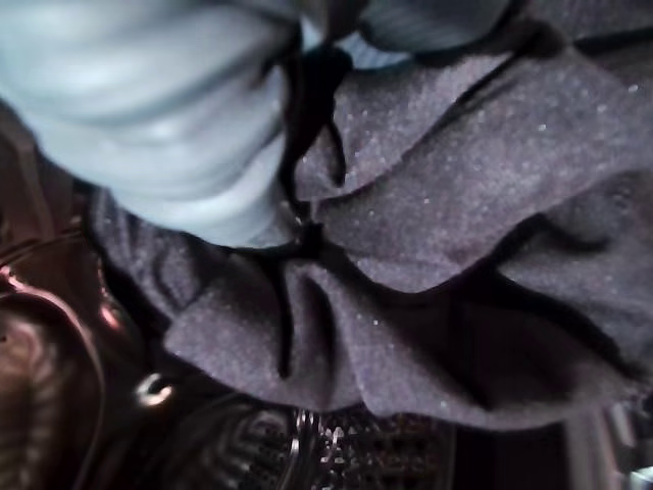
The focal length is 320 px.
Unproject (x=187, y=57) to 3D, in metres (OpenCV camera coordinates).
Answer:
(-0.026, -0.042, 0.067)

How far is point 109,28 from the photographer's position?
0.194 ft

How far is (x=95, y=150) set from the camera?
0.061 meters

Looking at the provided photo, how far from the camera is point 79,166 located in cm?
6.5

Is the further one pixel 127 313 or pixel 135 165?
pixel 127 313

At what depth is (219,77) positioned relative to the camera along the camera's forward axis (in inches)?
2.89

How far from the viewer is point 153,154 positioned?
60 millimetres

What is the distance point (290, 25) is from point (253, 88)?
0.63 inches

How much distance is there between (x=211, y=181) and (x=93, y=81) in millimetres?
29

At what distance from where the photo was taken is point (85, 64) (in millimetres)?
64

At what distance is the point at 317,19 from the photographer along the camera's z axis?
0.247ft

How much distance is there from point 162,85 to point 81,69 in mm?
15

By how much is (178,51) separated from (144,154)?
0.024m

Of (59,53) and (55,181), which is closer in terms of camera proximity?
(59,53)

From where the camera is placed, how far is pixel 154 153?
0.060m

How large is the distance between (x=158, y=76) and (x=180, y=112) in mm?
10

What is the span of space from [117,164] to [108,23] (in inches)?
0.98

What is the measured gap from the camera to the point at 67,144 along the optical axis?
0.061 m

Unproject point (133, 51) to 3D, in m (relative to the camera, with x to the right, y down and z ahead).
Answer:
(-0.035, -0.041, 0.063)

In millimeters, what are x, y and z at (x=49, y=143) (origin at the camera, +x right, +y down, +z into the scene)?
(-50, -22, 61)

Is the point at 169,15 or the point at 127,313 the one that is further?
the point at 127,313
